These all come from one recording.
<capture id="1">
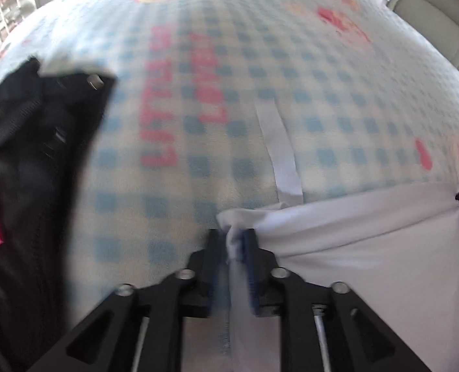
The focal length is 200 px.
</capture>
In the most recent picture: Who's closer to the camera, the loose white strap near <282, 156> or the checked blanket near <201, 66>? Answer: the loose white strap
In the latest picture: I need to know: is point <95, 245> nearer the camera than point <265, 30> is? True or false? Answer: true
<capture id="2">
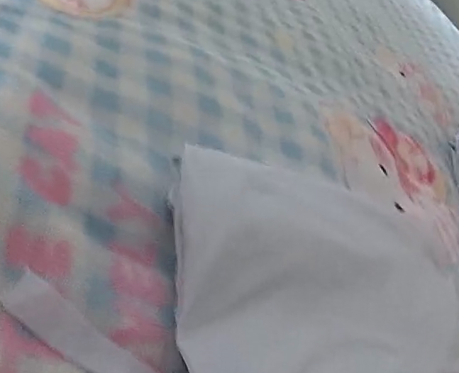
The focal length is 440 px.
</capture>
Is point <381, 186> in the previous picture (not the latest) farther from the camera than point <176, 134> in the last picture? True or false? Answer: false
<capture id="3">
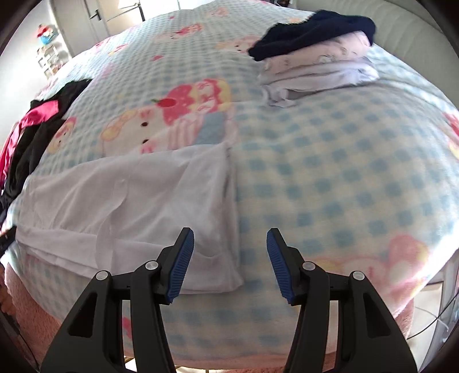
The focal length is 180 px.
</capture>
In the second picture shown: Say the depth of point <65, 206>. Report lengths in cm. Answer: approx. 15.9 centimeters
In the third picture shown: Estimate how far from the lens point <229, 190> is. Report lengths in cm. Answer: approx. 15.8 centimeters
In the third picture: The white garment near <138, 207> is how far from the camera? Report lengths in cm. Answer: approx. 15.2 centimeters
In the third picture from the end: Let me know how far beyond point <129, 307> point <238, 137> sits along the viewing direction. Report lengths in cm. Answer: approx. 6.0 centimeters
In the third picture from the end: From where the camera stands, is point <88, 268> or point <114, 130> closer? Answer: point <88, 268>
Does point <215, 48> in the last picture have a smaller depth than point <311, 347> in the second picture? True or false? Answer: false
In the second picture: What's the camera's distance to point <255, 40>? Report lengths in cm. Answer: approx. 38.2 centimeters
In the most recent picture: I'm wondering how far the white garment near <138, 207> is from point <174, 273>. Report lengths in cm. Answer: approx. 10.1 centimeters
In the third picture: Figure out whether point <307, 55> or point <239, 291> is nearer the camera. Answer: point <239, 291>
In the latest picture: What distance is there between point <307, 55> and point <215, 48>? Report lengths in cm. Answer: approx. 29.2 centimeters
